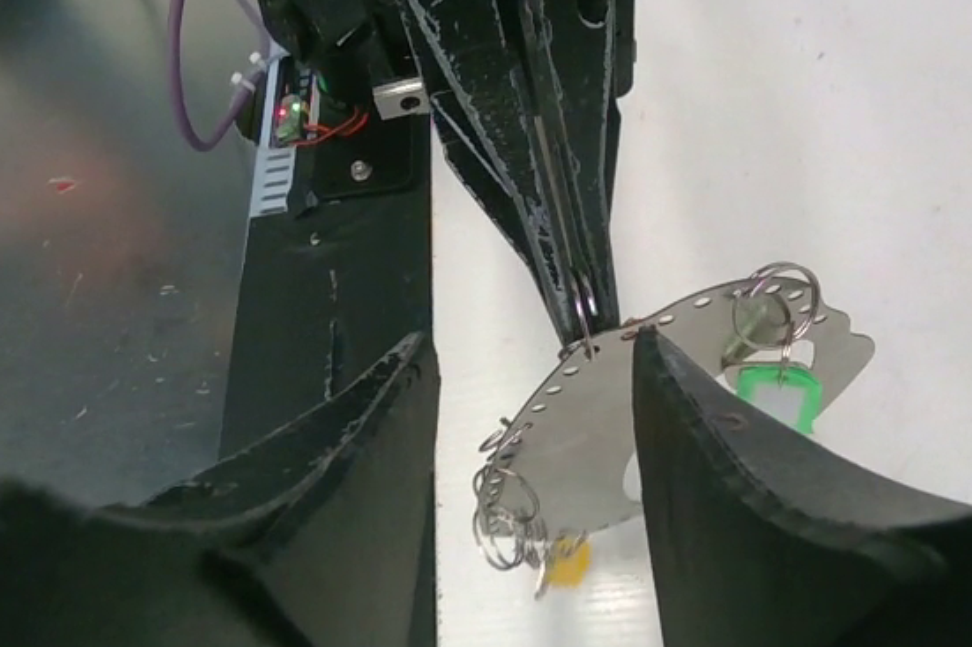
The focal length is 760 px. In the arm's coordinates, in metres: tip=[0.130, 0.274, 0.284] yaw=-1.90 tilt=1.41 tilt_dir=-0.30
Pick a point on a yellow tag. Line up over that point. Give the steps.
Yellow tag: at (568, 568)
Going straight down, the gripper lands at: (609, 560)
Gap right in the image ≈ -0.021 m
Gap up in the image ≈ -0.004 m
Image right, in the arm's axes = (cos(yaw), sin(yaw)) = (cos(-1.90), sin(-1.90)) = (-0.323, -0.946)
Image up, in the arm's axes = (-sin(yaw), cos(yaw)) = (0.946, -0.323)
Move = gap right × image right + gap up × image up = -0.021 × (-0.323, -0.946) + (-0.004) × (0.946, -0.323) = (0.003, 0.021) m
Goal = tip + move = (0.130, 0.274) + (0.003, 0.021) = (0.133, 0.295) m
Length of the move = √(0.003² + 0.021²) = 0.021 m
Already lined up (within 0.02 m)? 0.021 ≥ 0.02, so no
